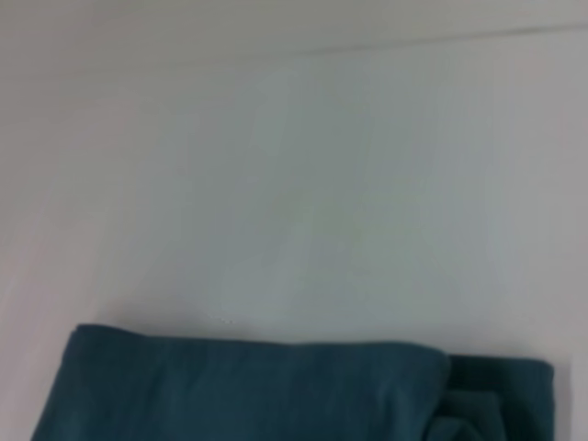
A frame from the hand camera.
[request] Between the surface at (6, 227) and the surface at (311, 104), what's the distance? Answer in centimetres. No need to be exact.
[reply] 30
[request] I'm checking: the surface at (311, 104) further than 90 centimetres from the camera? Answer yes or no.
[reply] No
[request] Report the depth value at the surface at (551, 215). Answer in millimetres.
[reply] 283
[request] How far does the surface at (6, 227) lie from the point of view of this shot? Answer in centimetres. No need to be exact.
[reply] 50
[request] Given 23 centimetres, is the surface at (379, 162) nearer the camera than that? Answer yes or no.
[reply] No
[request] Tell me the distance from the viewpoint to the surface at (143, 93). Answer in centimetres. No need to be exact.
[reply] 50
